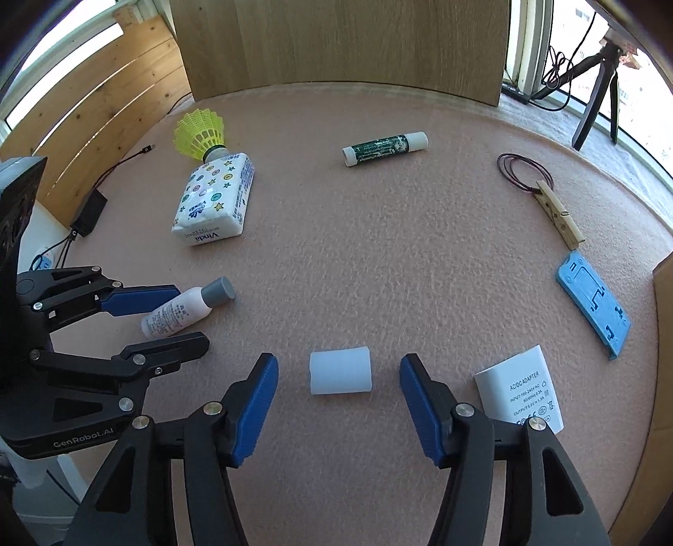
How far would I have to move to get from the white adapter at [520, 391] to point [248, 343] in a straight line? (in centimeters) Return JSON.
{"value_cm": 14.3}
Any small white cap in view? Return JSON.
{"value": true}
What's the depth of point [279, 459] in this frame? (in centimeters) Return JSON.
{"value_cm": 11.2}
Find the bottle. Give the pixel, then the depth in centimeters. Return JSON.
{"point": [181, 313], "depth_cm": 13.9}
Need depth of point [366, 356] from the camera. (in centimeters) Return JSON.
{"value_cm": 11.8}
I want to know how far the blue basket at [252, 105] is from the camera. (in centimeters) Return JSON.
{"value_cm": null}
